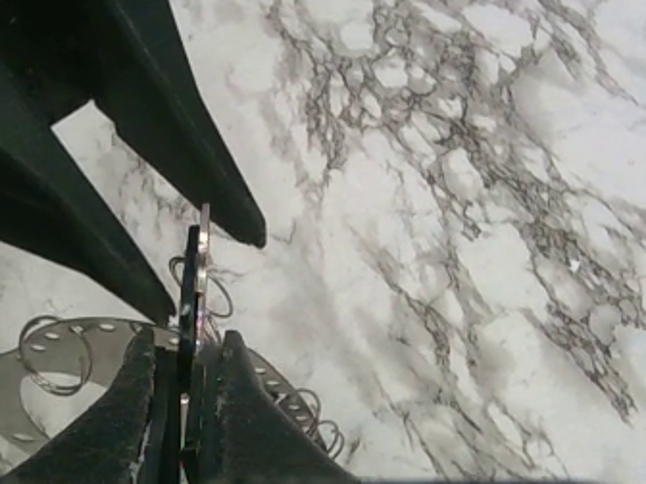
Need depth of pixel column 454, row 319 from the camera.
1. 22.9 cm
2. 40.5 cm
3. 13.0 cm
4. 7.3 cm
2. 40.5 cm
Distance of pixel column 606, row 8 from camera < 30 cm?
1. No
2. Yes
1. No
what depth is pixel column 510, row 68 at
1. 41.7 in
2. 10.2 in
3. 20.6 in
3. 20.6 in
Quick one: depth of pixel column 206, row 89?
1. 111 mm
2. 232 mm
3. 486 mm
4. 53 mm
3. 486 mm
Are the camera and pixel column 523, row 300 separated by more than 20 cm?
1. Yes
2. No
1. Yes
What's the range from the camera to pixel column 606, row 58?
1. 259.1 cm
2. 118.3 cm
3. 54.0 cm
3. 54.0 cm
